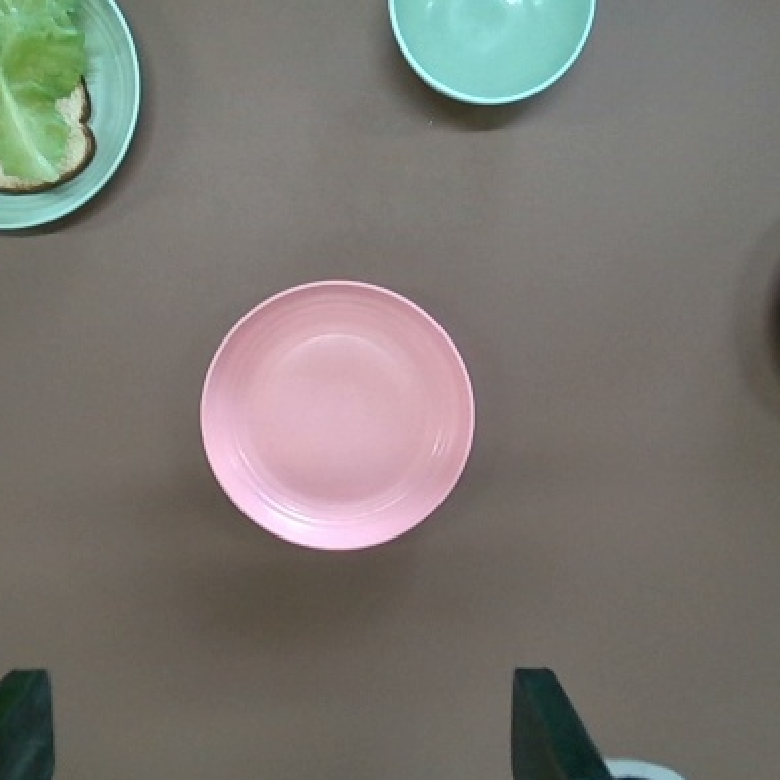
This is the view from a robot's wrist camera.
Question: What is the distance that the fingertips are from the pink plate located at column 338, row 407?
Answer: 42.7 centimetres.

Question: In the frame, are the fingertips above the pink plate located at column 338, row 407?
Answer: No.

